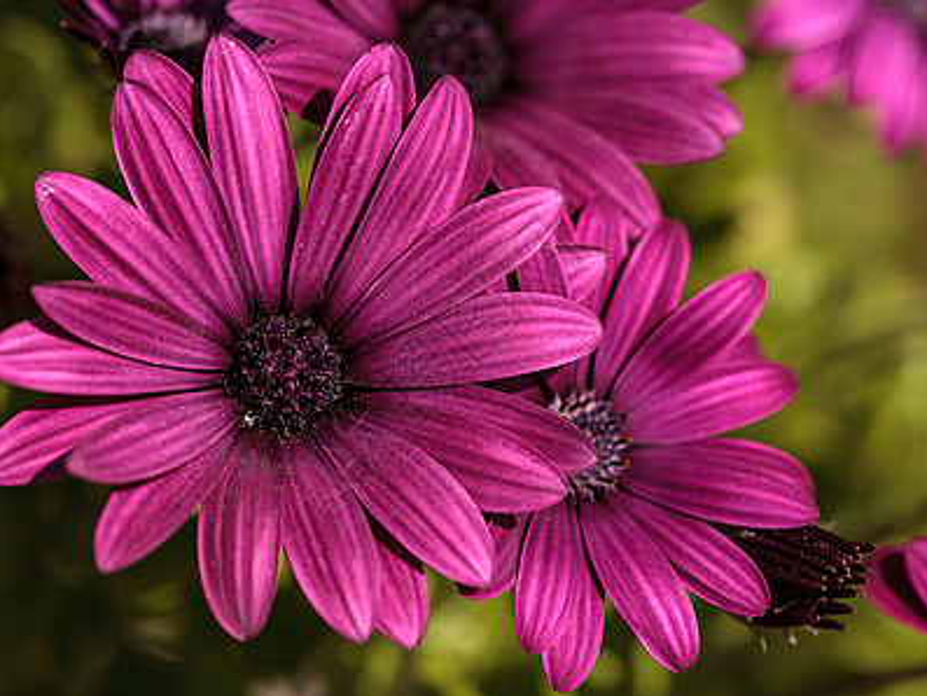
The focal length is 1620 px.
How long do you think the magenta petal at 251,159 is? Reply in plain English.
26 mm end to end.
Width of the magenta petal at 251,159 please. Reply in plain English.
Looks like 8 mm.
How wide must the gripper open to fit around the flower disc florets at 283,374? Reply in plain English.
The flower disc florets at 283,374: about 12 mm.
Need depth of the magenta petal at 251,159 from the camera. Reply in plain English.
Roughly 154 mm.
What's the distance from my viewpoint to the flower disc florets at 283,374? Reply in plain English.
Its depth is about 164 mm.
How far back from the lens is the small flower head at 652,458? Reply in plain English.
Maybe 176 mm.
